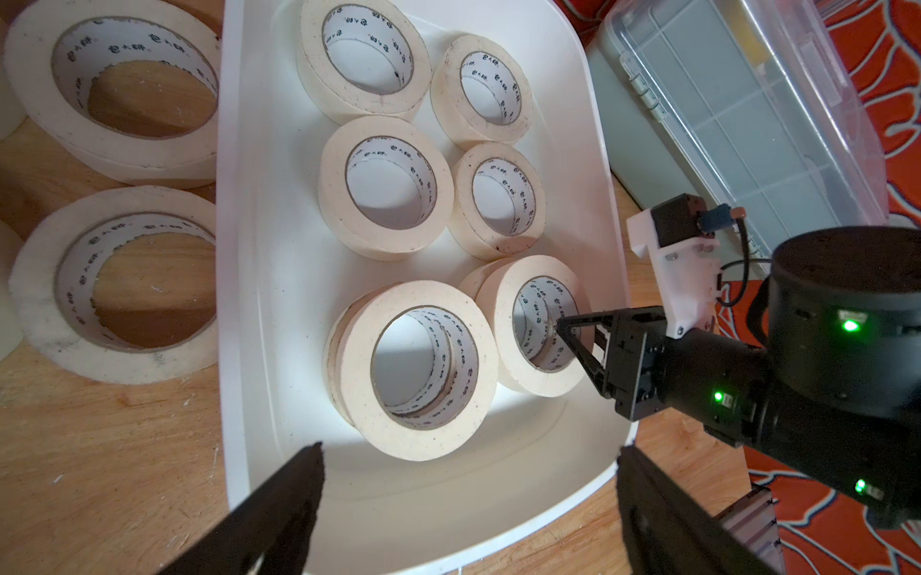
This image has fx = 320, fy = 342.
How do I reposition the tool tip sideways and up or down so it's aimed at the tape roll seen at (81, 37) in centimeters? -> left 24.3, up 12.4
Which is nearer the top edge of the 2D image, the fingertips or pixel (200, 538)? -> the fingertips
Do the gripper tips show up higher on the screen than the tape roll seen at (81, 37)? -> no
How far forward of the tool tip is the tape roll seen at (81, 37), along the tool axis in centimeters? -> 18.5
